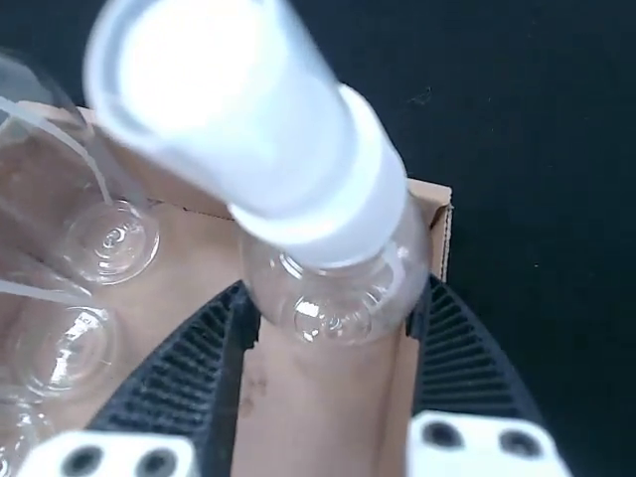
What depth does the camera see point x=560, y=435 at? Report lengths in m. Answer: Looks like 0.156 m.
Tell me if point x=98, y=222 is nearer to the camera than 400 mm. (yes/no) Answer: yes
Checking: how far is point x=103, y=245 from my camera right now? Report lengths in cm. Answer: The camera is 18.2 cm from point x=103, y=245.
